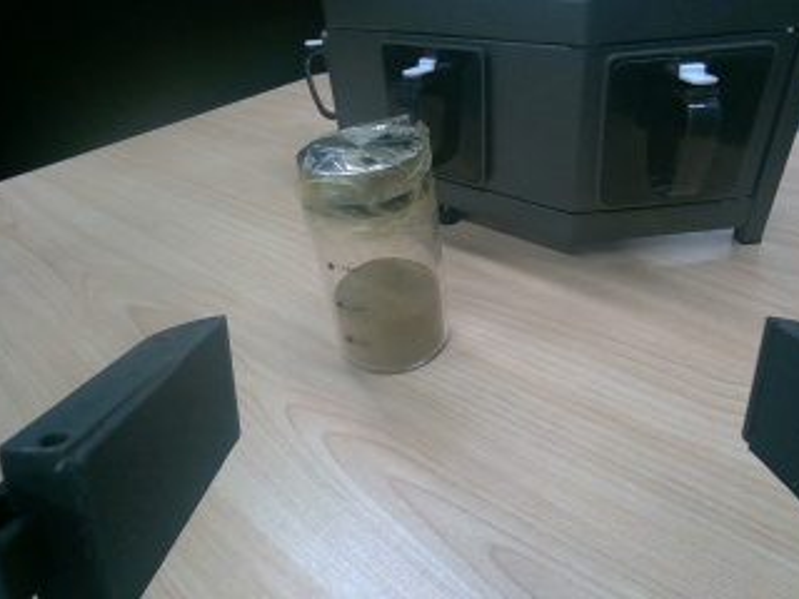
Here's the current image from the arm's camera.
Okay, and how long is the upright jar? ~0.113 metres.
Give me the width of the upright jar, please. ~0.052 metres.
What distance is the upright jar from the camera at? ~0.225 metres.
